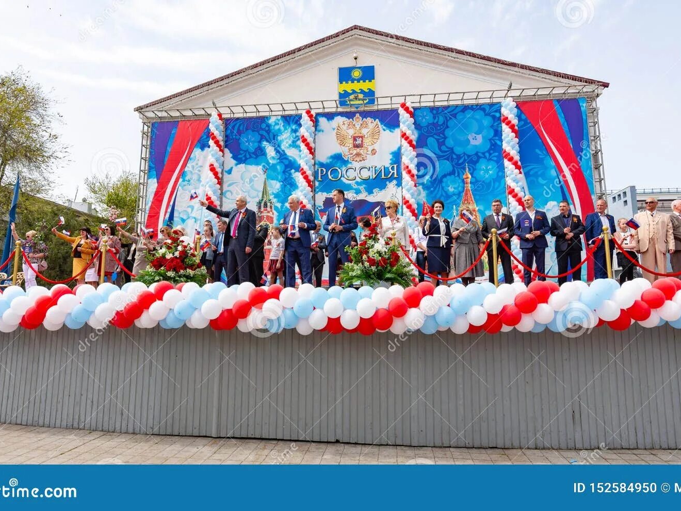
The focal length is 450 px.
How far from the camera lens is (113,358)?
498 cm

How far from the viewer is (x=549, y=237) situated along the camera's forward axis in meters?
10.7

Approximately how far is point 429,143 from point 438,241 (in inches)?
191

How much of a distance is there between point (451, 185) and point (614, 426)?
24.3 feet

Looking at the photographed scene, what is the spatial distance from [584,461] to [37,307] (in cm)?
565

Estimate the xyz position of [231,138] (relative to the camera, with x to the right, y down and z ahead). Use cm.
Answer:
(-290, -312, 1210)

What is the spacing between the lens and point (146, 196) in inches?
487

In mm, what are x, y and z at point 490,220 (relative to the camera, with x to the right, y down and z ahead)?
(2513, -589, 7529)

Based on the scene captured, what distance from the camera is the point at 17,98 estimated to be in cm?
1961

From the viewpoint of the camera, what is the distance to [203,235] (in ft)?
35.5

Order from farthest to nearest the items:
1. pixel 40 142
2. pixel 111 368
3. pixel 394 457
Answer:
pixel 40 142
pixel 111 368
pixel 394 457

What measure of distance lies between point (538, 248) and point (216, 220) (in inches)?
292

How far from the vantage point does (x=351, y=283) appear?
5687 millimetres

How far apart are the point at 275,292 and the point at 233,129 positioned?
8687mm

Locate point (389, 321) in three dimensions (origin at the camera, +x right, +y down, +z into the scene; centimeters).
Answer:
(47, 63, 432)

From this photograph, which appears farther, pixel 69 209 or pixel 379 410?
pixel 69 209

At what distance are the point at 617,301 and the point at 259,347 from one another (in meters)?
3.53

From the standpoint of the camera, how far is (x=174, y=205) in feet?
40.0

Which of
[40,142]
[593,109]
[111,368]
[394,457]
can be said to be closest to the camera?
[394,457]

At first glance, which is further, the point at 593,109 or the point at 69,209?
the point at 69,209

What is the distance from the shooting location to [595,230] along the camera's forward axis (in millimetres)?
7550

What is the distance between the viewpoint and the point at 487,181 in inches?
429
